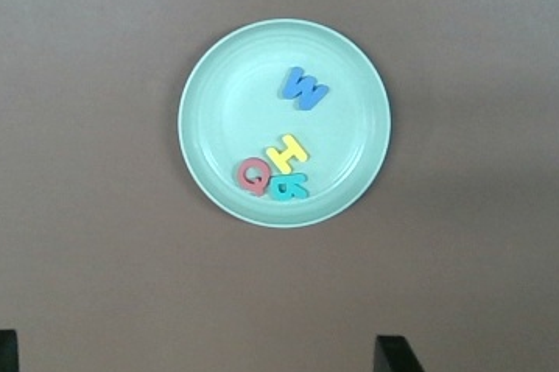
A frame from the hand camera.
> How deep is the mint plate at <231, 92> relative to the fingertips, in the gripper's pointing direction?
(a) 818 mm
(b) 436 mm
(b)
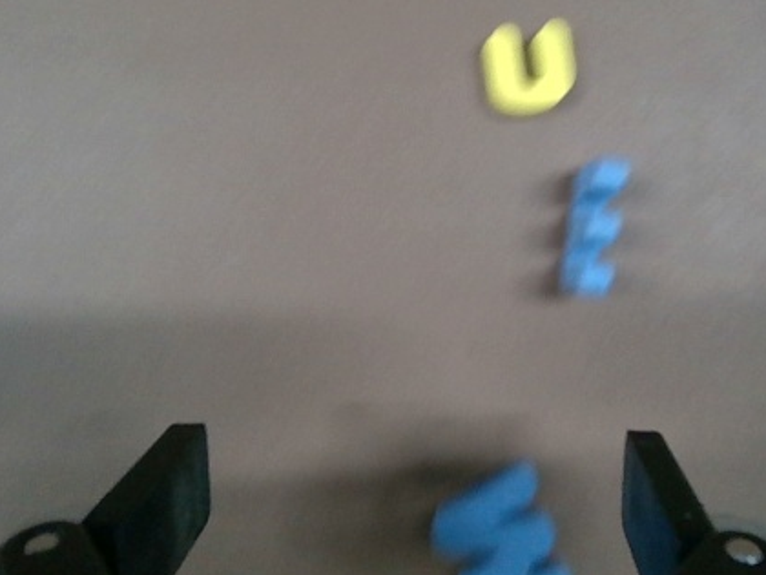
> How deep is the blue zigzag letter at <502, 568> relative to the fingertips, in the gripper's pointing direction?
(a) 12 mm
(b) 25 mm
(b)
